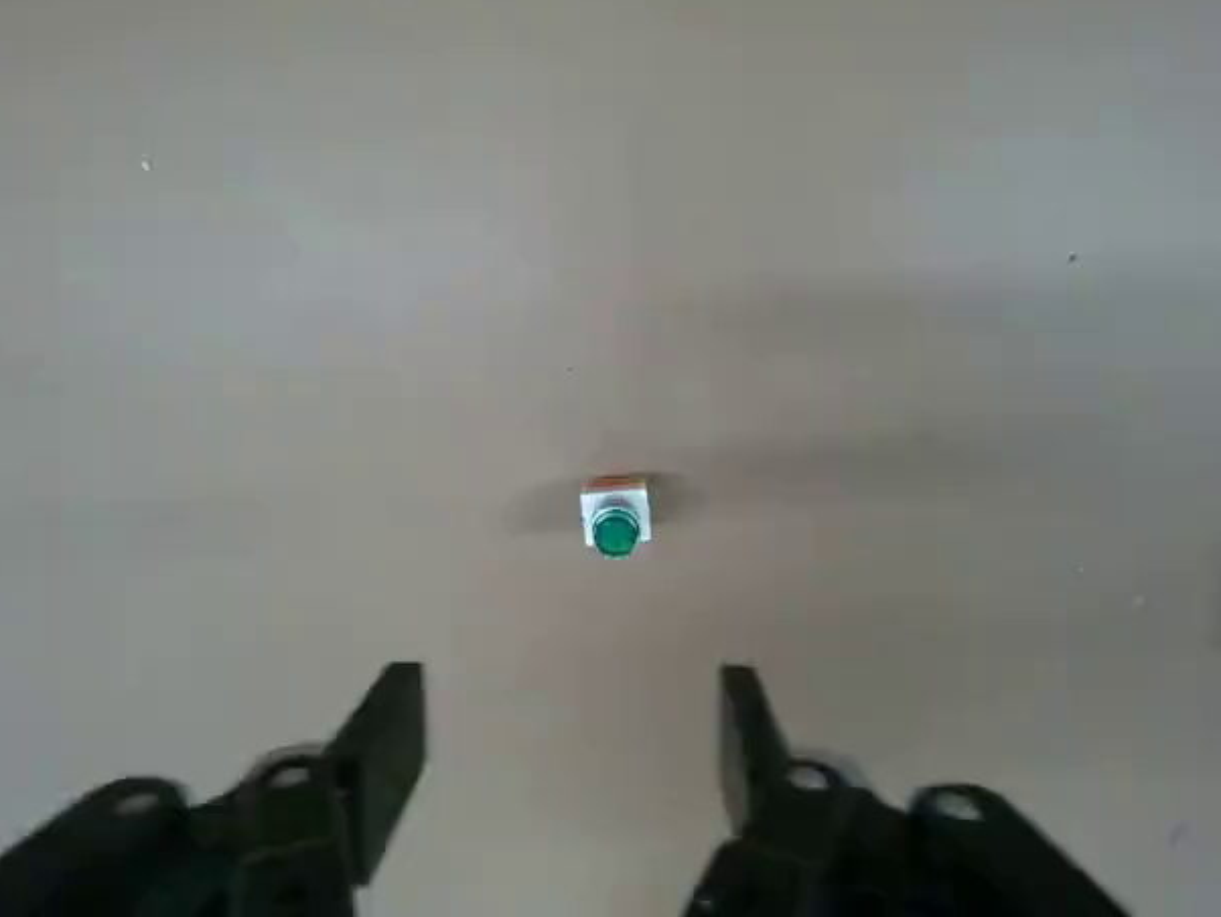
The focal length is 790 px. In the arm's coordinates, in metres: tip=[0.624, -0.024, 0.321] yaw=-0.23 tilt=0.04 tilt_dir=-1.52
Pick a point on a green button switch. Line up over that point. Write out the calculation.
Green button switch: at (615, 522)
Where the gripper would land: (604, 438)
Gap right in the image: about 0.007 m
Gap up in the image: about -0.032 m
Image right, in the arm's axes = (cos(yaw), sin(yaw)) = (cos(-0.23), sin(-0.23)) = (0.974, -0.228)
Image up, in the arm's axes = (-sin(yaw), cos(yaw)) = (0.228, 0.974)
Move = gap right * image right + gap up * image up = 0.007 * (0.974, -0.228) + (-0.032) * (0.228, 0.974) = (0.000, -0.033) m
Goal = tip + move = (0.624, -0.024) + (0.000, -0.033) = (0.624, -0.057) m
Length of the move = sqrt(0.000^2 + (-0.033)^2) = 0.033 m
Lined up already (within 0.02 m)? 0.033 >= 0.02, so no
